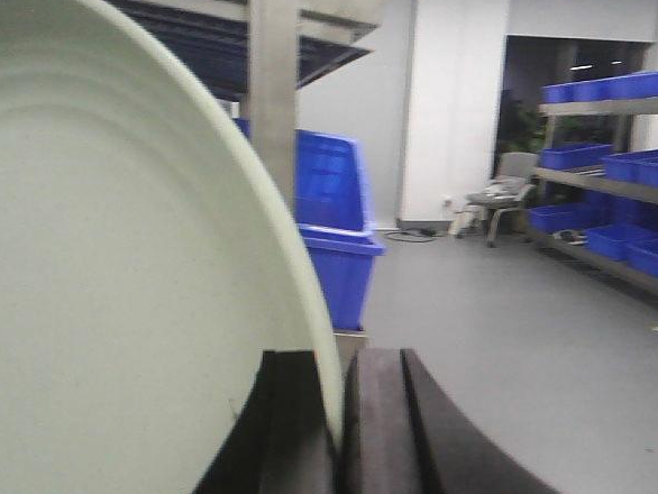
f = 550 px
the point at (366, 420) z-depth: 9 cm.
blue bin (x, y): (334, 250)
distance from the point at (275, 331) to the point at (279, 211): 3 cm.
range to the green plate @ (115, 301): 15 cm.
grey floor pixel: (519, 357)
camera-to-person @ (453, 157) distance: No person in view.
